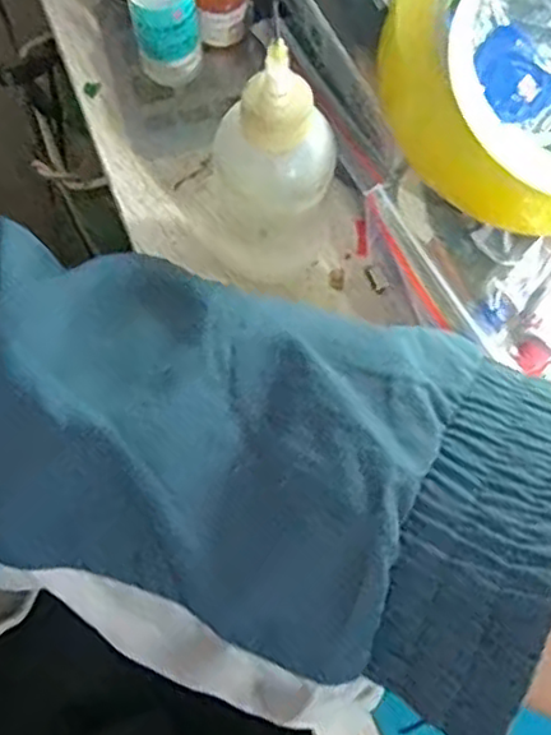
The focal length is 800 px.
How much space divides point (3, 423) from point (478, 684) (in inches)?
4.97

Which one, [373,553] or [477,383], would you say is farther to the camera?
[477,383]

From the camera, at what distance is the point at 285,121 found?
201 mm

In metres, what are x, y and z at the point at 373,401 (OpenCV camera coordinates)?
(0.022, 0.007, 0.178)

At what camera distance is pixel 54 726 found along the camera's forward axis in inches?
17.03

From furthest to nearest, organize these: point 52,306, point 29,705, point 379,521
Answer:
1. point 29,705
2. point 52,306
3. point 379,521

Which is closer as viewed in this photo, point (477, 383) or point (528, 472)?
point (528, 472)

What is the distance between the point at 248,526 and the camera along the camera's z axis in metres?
0.175

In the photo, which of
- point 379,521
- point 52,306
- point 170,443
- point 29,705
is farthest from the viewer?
point 29,705

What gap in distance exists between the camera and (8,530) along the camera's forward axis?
21.1 centimetres

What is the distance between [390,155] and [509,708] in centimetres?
16.9

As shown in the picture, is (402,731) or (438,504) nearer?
(438,504)

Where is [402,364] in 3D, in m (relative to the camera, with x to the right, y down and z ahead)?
(0.029, -0.001, 0.181)

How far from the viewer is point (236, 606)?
0.575 ft

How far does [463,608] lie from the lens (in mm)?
161

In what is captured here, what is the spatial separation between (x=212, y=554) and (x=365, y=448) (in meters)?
0.040

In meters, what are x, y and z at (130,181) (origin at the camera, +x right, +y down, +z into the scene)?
(-0.052, -0.068, 0.288)

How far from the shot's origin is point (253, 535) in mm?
174

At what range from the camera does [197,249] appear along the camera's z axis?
288mm

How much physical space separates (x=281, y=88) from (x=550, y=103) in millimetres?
94

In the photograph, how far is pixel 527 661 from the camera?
155 millimetres

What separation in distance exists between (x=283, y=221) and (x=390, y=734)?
0.149 m

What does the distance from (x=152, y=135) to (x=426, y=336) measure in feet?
0.487
